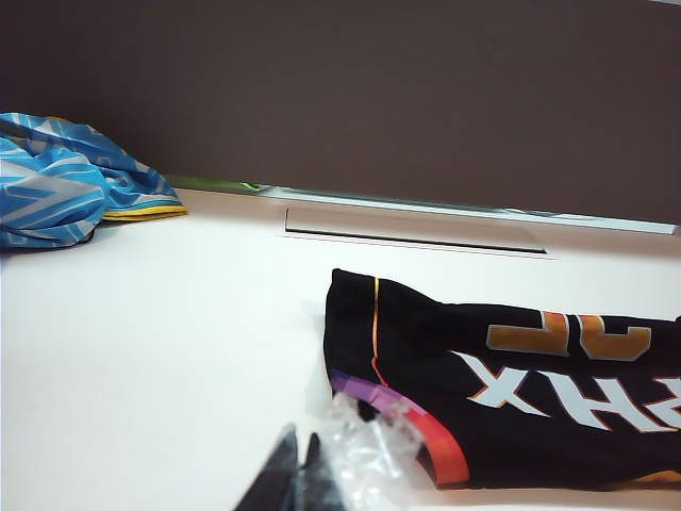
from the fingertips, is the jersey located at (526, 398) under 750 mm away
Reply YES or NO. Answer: YES
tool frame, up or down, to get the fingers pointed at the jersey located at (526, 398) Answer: down
